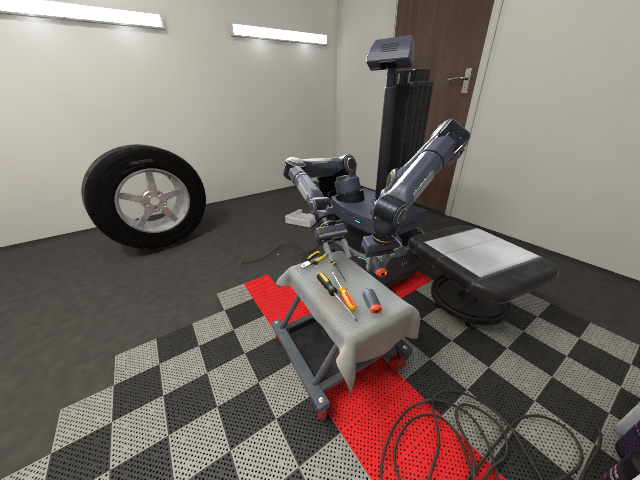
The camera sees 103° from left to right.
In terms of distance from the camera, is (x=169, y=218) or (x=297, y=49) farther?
(x=297, y=49)

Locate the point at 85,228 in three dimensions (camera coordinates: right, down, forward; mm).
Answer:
(-1980, -97, 2136)

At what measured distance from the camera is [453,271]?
3.175 feet

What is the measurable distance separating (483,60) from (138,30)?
2450mm

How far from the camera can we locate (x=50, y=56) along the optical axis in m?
1.681

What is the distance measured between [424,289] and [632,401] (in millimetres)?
762

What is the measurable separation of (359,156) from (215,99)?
157.1 centimetres

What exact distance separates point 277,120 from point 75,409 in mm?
2617

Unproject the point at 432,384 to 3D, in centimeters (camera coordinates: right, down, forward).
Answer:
(41.2, 53.0, 92.7)

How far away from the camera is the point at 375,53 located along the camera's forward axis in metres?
1.030

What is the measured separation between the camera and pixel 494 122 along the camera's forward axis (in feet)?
5.702

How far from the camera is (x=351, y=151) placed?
118.64 inches

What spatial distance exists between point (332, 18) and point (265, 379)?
3.253 meters

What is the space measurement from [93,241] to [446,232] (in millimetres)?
2486

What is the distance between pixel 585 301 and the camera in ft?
4.192

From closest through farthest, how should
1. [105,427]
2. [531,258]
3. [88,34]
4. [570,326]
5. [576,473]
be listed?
[576,473]
[105,427]
[531,258]
[570,326]
[88,34]

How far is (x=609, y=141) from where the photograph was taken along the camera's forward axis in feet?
4.387

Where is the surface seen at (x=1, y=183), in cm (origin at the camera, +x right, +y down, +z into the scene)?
(-223.9, -39.7, 177.8)

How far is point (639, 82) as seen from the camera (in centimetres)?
120.7

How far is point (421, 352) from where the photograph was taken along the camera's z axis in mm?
1032

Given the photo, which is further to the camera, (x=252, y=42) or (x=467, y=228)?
(x=252, y=42)

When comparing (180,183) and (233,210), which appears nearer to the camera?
(180,183)

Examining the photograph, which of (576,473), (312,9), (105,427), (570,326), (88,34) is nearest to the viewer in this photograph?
(576,473)
